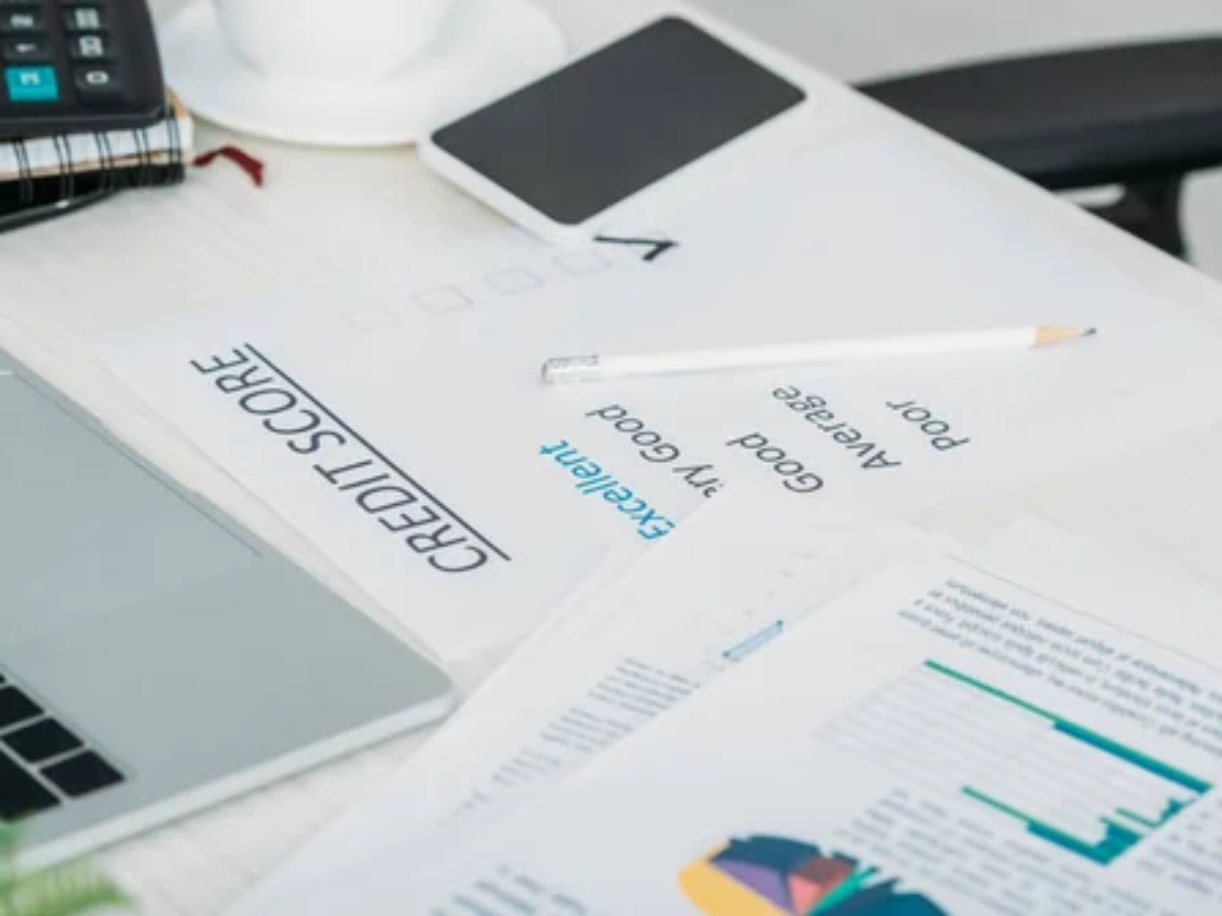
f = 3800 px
Operator: How long would the white pencil be if I held it up to a ruler?
[1] 0.17 m [2] 0.11 m
Robot: 1
Operator: How long is the white saucer, measured along its longest visible side?
[1] 0.13 m [2] 0.27 m
Robot: 1
Operator: Compute the norm of the vector from the smartphone at pixel [608, 129] to the white pencil at pixel [796, 354].
[1] 0.14 m [2] 0.06 m [3] 0.30 m
Robot: 1
Operator: I need the actual distance from the white saucer at pixel [375, 110] to the paper document at pixel [643, 455], not the on-screen one.
[1] 0.48 m [2] 0.31 m [3] 0.20 m [4] 0.73 m
Robot: 3
